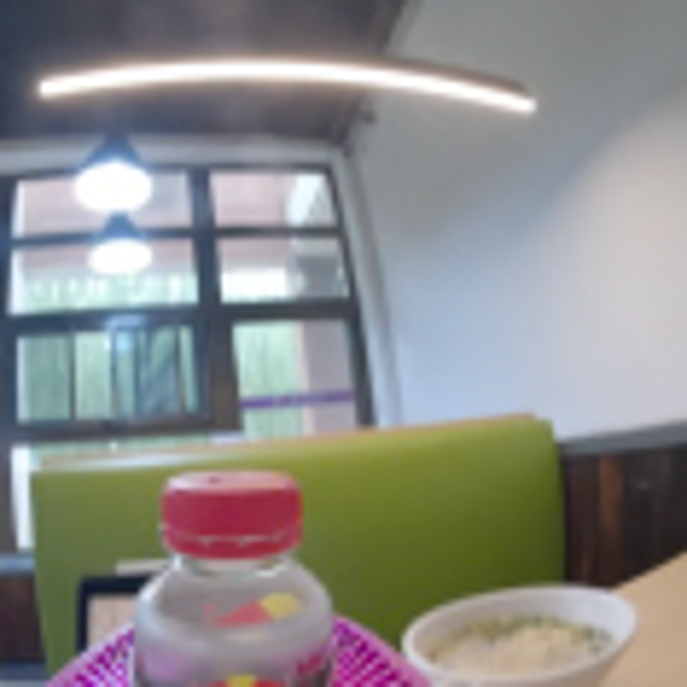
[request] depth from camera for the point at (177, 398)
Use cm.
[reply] I'd say 287.8cm.
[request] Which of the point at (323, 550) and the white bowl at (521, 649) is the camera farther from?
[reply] The point at (323, 550).
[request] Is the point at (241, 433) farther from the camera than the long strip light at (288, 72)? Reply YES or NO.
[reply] YES
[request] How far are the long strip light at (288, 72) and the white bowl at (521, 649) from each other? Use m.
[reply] That's roughly 1.117m.
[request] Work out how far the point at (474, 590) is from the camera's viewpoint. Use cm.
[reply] It's roughly 107.7cm from the lens.
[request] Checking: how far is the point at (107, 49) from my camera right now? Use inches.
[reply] It's 89.5in away.
